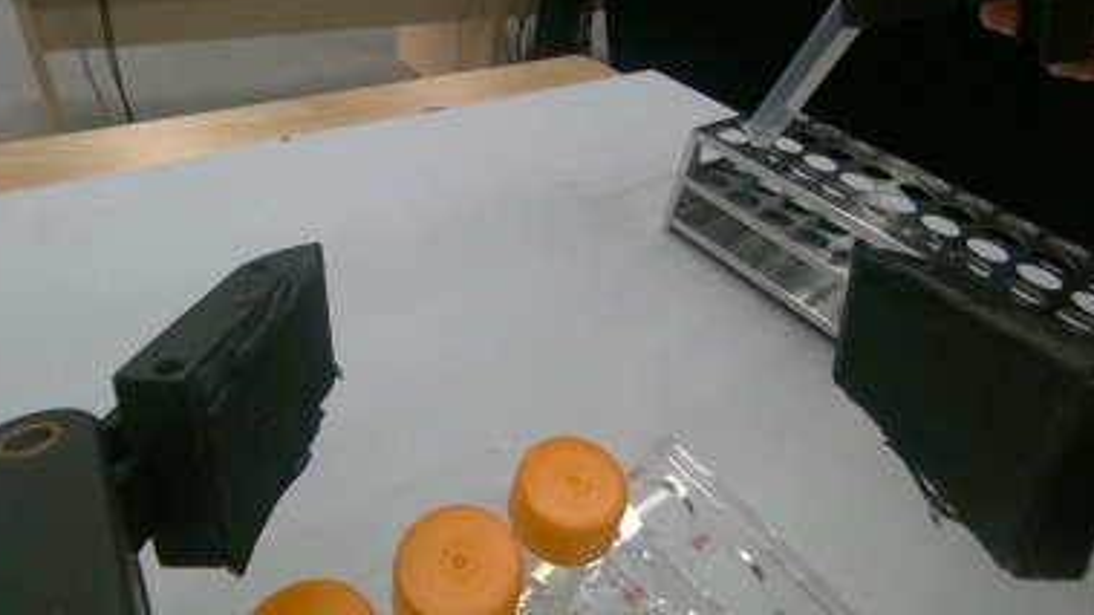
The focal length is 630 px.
<question>Looking at the orange cap located at (567,489), how wide is it? Roughly is fine.</question>
<answer>0.02 m</answer>
<question>camera to the orange cap located at (567,489) distance pls
Roughly is fine.</question>
<answer>0.11 m</answer>
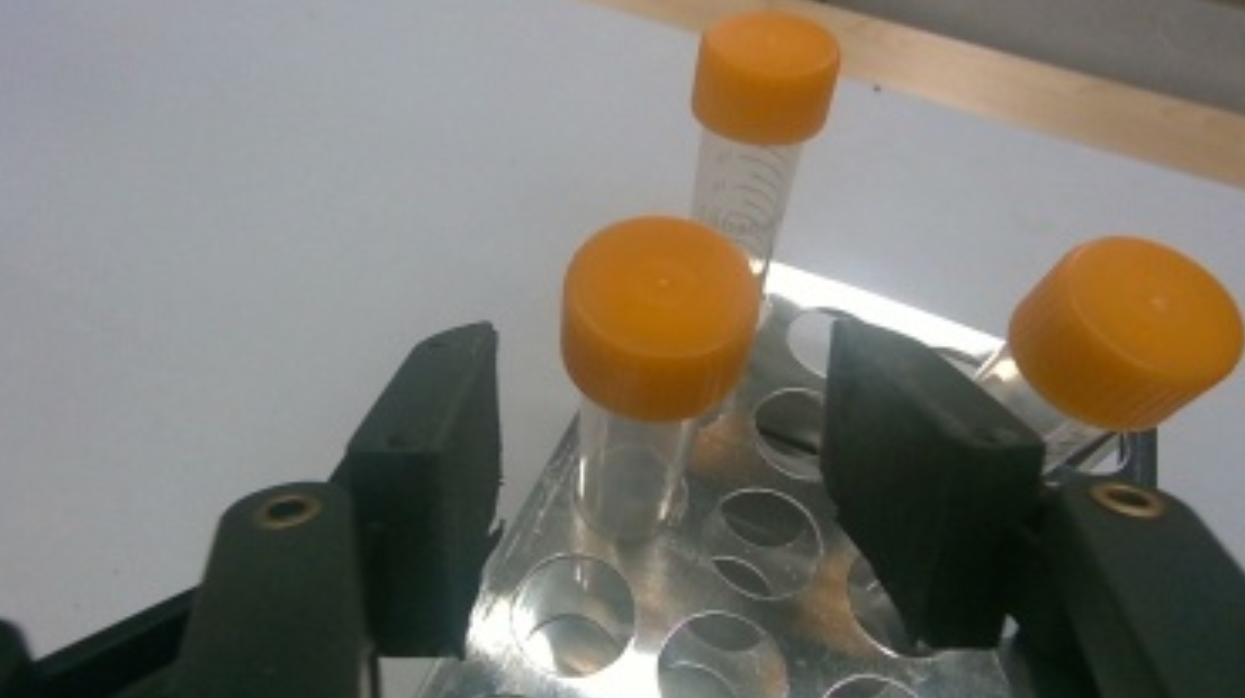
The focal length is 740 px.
<question>camera to the orange-capped tube located at (767,69) distance pls
Roughly is fine.</question>
<answer>0.10 m</answer>
